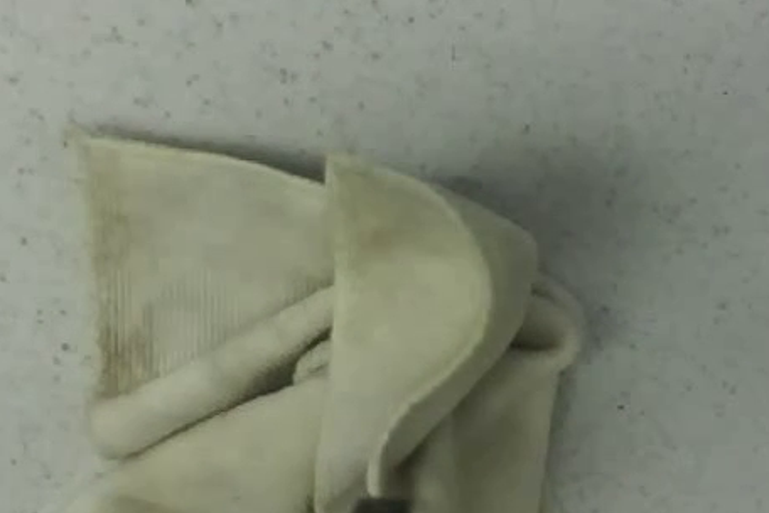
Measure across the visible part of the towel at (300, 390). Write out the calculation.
True span ≈ 14.5 cm
Edge pixels: (95, 397), (556, 383)
Span in pixels = sqrt((556 - 95)^2 + (397 - 383)^2) = 461 px
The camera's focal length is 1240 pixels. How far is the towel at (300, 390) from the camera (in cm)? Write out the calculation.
Distance from the camera = focal length * true span / span in pixels = 1240 * 14.5 / 461 = 39.0 cm
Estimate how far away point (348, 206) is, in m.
0.348
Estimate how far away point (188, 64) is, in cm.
33.6
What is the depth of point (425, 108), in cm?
35.4
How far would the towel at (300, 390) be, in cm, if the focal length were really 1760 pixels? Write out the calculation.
Distance from the camera = focal length * true span / span in pixels = 1760 * 14.5 / 461 = 55.4 cm
